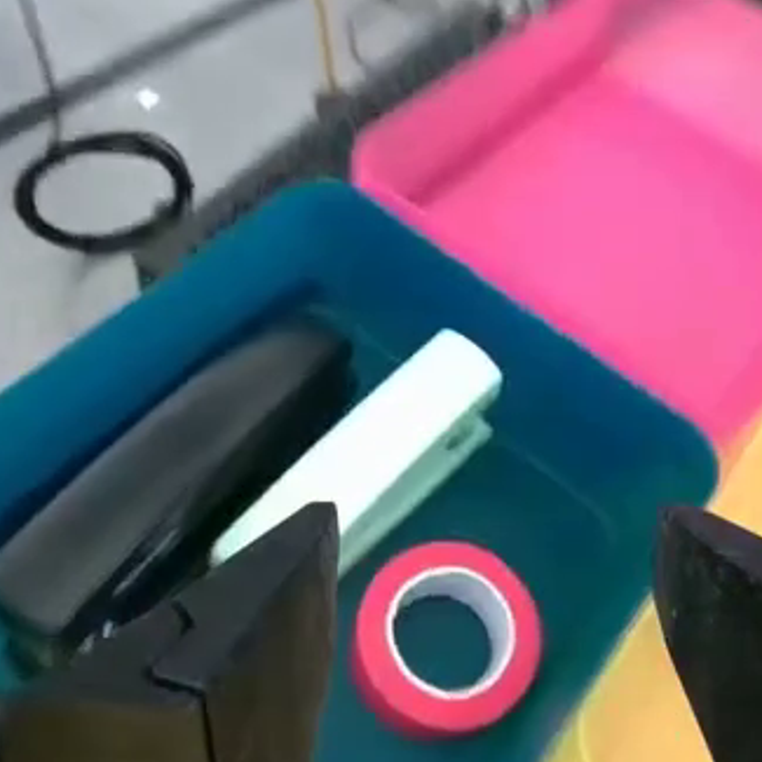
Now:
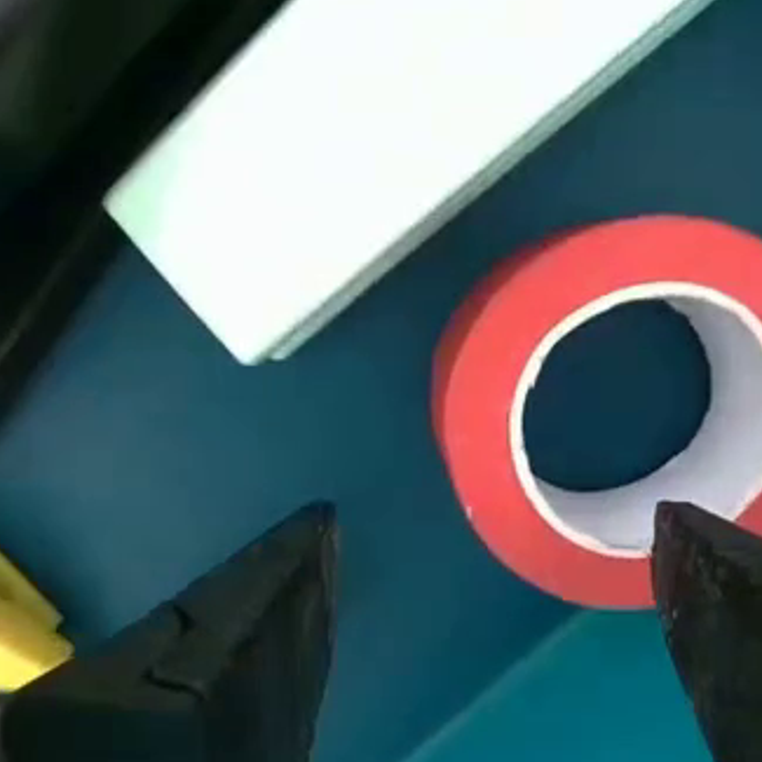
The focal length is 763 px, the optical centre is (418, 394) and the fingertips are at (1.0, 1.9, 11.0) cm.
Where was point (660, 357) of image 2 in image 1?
[459, 624]
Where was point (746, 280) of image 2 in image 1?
[486, 567]
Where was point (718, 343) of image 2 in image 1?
[481, 608]
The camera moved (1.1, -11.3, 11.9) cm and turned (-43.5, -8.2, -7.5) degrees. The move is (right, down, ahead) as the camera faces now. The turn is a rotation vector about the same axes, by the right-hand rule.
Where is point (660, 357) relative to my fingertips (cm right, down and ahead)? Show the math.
In image 1: (459, 624)
Lens distortion: small
Without the rotation = (459, 624) rotated by (43.5, 8.2, 7.5) degrees = (591, 22)
Parallax in y = 22 − 357 = -335 px
Pixels from centre = 22 − 394 = -372 px
Depth = (focal length × move down − pixels from centre × move ahead) / parallax = (763 × (-11.3) − (-372) × 11.9) / (-335) = (-8621.9 − (-4426.8)) / (-335) = -4195.1 / (-335) = 12.5 cm
Right of the camera = (x − centre x) × depth / focal length = (660 − 418) × 12.5 / 763 = 4.0 cm
Down from the camera = (y − centre y) × depth / focal length = (357 − 394) × 12.5 / 763 = -0.6 cm
Offset = (right, down, depth) − fingertips = (4.0, -0.6, 12.5) − (1.0, 1.9, 11.0) = (3.0, -2.5, 1.5) cm
Between the fingers? no
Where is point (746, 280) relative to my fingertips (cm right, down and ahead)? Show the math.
In image 1: (486, 567)
Lens distortion: small
Without the rotation = (486, 567) rotated by (43.5, 8.2, 7.5) degrees = (637, -44)
Parallax in y = -44 − 280 = -324 px
Pixels from centre = -44 − 394 = -438 px
Depth = (focal length × move down − pixels from centre × move ahead) / parallax = (763 × (-11.3) − (-438) × 11.9) / (-324) = (-8621.9 − (-5212.2)) / (-324) = -3409.7 / (-324) = 10.5 cm
Right of the camera = (x − centre x) × depth / focal length = (746 − 418) × 10.5 / 763 = 4.5 cm
Down from the camera = (y − centre y) × depth / focal length = (280 − 394) × 10.5 / 763 = -1.6 cm
Offset = (right, down, depth) − fingertips = (4.5, -1.6, 10.5) − (1.0, 1.9, 11.0) = (3.5, -3.5, -0.5) cm
Between the fingers? no
